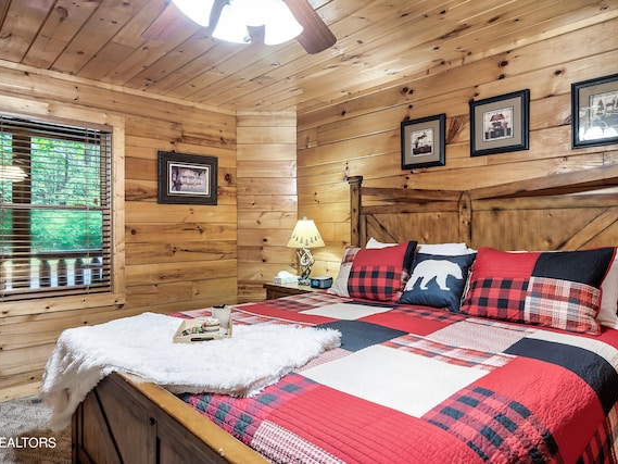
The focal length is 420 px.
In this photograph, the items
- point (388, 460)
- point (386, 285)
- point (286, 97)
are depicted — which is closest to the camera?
point (388, 460)

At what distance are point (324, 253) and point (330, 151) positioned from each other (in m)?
0.91

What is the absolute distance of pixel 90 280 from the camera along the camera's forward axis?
10.7 ft

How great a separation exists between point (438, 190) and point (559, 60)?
102cm

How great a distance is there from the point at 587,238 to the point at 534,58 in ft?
3.63

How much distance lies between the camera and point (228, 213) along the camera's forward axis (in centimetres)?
400

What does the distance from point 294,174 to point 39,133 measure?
2.08 metres

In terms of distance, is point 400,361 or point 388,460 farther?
point 400,361

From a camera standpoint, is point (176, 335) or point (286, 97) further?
point (286, 97)

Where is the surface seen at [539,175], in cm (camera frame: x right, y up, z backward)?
(137, 33, -250)

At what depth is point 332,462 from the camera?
0.86 meters

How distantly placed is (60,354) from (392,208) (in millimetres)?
2312

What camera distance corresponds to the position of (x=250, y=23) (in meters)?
1.85

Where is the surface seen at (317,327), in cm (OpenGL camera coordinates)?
(4, -44, -195)

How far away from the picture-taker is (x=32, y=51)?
2.70 m

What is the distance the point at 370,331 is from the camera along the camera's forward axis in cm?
184

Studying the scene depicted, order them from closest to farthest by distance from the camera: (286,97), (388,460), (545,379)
1. (388,460)
2. (545,379)
3. (286,97)

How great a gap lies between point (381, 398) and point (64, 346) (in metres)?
1.39

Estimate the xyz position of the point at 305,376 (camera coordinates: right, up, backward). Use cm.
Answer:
(-1, -45, -131)

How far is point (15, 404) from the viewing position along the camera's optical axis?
279 cm

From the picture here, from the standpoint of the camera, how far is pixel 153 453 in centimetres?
125

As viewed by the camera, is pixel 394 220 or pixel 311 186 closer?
pixel 394 220

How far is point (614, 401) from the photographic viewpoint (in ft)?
4.72
